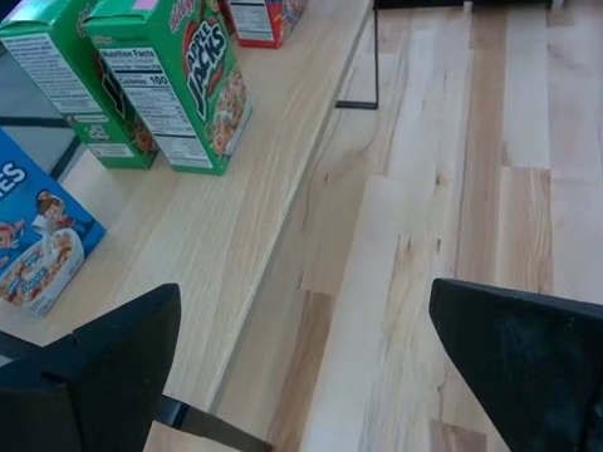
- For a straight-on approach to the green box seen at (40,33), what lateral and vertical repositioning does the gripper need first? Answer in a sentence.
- The offset is 5.4 in to the left and 3.2 in up.
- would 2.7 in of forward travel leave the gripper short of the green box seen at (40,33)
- yes
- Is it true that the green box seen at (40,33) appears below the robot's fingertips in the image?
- No.
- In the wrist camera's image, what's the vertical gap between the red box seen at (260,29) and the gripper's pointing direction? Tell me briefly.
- Should be 3.9 in up.
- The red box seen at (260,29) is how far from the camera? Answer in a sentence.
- Its depth is about 13.9 in.
